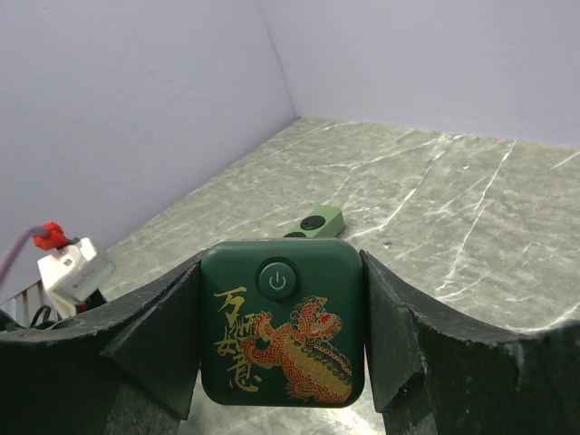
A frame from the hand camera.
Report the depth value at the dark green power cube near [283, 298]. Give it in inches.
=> about 4.6 inches
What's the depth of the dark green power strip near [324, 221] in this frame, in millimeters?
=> about 507 millimeters
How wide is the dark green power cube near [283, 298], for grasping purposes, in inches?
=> about 2.1 inches
